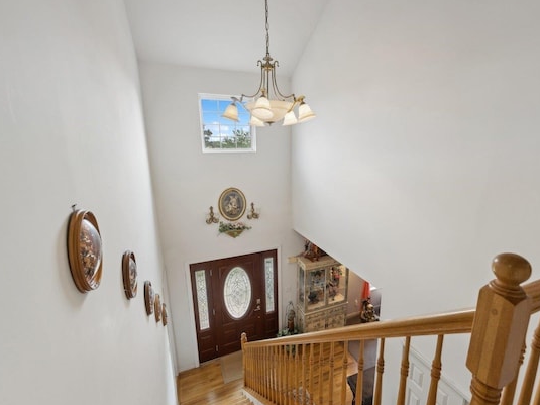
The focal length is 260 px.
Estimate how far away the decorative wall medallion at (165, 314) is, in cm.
333.8
